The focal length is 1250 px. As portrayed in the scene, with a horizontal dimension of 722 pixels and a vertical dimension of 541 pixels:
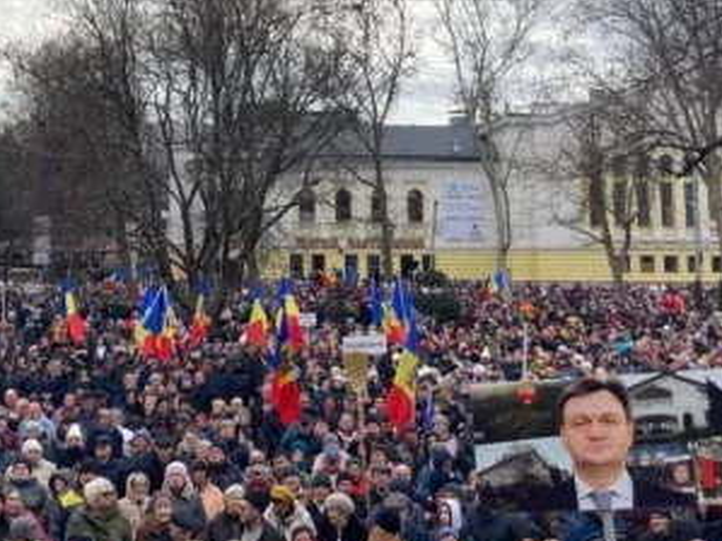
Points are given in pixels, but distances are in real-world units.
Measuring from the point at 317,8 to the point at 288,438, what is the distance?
67.6 ft

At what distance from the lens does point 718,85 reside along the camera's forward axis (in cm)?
3679

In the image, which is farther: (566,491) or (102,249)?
(102,249)

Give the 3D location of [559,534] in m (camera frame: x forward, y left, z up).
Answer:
(8.95, -1.41, -1.88)

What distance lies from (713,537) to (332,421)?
23.6 ft

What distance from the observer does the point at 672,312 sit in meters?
35.4

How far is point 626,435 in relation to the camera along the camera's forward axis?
15.6 ft

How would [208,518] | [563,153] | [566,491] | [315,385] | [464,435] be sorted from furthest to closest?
[563,153] → [315,385] → [464,435] → [208,518] → [566,491]

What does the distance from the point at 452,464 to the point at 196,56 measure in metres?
20.1

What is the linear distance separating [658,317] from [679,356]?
42.7 ft

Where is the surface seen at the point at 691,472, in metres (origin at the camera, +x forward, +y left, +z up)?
(9.23, -2.42, -1.48)

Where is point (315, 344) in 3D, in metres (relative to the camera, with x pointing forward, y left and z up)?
(24.35, 0.89, -1.43)

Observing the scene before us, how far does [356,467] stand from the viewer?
38.5ft

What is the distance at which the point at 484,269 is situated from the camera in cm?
7208

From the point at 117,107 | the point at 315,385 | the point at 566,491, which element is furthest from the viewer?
the point at 117,107

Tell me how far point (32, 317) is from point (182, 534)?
73.9ft

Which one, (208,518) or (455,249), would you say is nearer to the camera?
(208,518)

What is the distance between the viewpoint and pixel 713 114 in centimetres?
3767

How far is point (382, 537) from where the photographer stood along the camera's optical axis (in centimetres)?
836

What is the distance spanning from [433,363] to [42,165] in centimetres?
1948

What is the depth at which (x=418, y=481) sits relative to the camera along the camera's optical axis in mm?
12415

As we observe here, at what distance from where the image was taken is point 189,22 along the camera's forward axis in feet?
101

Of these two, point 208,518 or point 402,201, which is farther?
point 402,201
